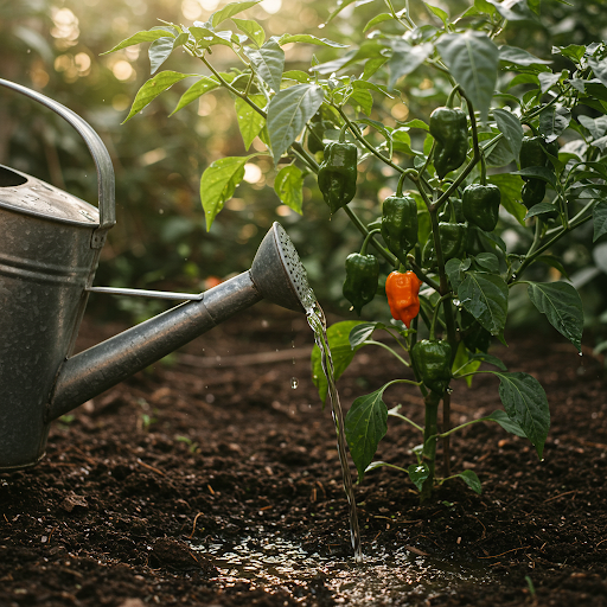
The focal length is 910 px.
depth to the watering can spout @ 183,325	83.1 cm.
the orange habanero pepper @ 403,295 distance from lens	78.0 cm.
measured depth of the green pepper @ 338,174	76.7 cm.
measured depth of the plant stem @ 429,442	85.2 cm.
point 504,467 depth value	99.1 cm.
